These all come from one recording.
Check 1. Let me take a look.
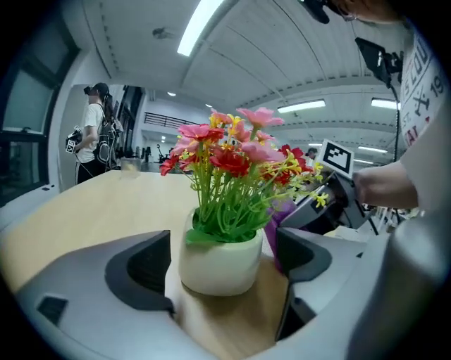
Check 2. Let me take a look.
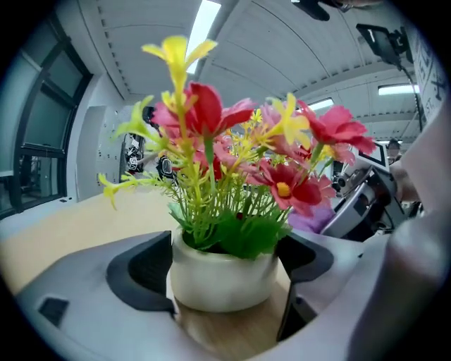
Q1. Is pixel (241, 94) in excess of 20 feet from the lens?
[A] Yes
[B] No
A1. B

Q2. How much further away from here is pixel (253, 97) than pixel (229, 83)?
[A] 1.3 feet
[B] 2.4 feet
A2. A

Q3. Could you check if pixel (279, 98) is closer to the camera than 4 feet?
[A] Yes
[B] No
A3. B

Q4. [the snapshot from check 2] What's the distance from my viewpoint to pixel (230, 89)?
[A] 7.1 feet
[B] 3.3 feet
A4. A

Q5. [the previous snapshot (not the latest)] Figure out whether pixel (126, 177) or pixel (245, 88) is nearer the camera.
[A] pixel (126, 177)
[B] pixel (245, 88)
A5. A

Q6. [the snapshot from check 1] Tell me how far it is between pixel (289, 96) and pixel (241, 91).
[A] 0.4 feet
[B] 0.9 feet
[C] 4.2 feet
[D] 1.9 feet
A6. C

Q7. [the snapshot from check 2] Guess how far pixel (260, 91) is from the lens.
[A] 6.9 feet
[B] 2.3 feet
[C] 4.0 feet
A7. A

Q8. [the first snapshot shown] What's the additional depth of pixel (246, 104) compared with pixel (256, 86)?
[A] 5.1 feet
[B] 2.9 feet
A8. B

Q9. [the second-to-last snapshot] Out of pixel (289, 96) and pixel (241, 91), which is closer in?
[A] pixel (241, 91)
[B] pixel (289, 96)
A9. B

